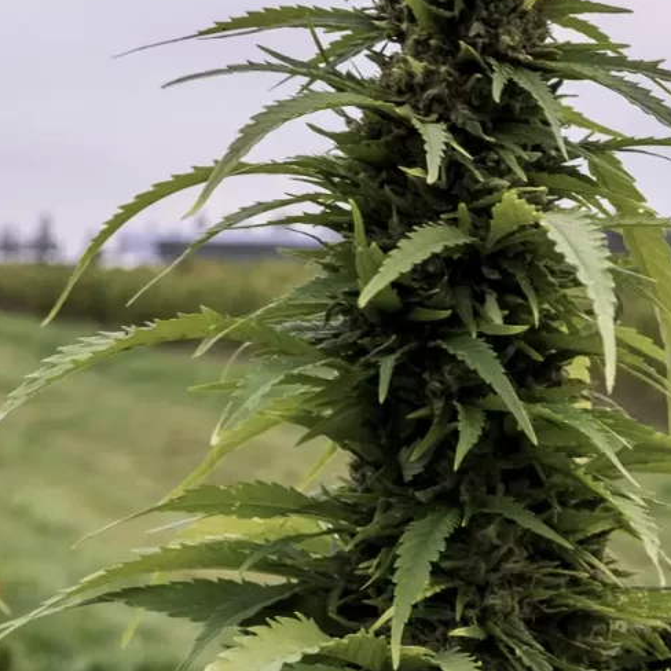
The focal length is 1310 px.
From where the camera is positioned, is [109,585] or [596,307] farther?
[109,585]

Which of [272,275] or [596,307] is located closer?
[596,307]

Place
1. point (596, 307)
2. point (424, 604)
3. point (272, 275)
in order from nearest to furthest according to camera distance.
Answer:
point (596, 307), point (424, 604), point (272, 275)

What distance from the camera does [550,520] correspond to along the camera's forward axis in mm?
1630

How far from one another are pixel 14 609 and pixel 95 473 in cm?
690

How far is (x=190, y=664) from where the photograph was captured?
5.12 feet

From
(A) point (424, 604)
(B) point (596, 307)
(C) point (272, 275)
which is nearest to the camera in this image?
(B) point (596, 307)

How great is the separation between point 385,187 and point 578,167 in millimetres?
282

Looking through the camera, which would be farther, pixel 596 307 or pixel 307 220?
pixel 307 220

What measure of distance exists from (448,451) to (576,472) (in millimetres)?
153

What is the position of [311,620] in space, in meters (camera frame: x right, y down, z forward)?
(-0.03, 0.34, 1.55)

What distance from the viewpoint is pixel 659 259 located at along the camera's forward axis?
1.62m

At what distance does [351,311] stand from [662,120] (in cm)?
42

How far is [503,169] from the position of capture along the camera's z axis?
1663mm

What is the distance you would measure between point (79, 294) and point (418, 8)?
106 feet

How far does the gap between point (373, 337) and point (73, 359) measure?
0.38 metres

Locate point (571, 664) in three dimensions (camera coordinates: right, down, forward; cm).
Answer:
(29, 40, 159)

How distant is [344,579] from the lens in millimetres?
1642

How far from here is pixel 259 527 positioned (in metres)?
1.84

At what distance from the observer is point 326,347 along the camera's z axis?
65.5 inches

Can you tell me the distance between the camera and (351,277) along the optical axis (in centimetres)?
166

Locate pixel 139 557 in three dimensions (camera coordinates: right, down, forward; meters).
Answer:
(-0.25, 0.28, 1.63)

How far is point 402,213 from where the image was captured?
166cm
